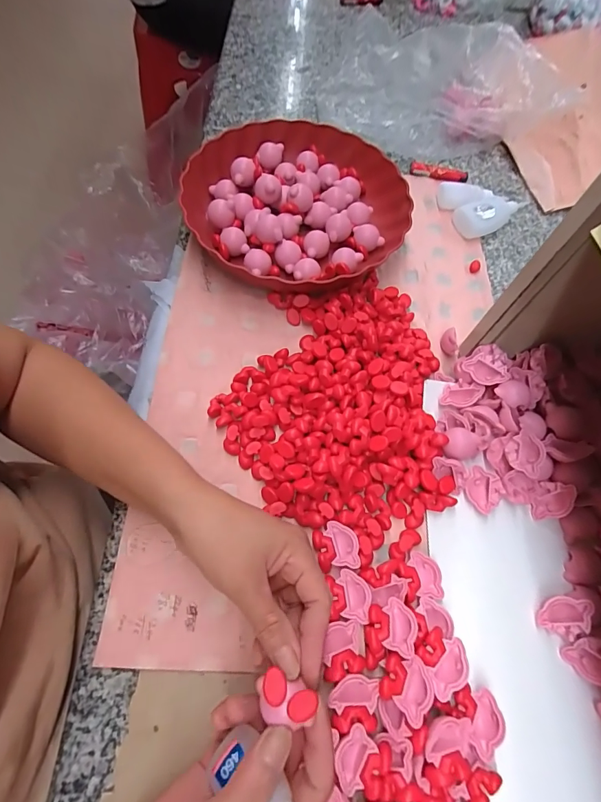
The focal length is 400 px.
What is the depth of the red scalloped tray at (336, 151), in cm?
45.0
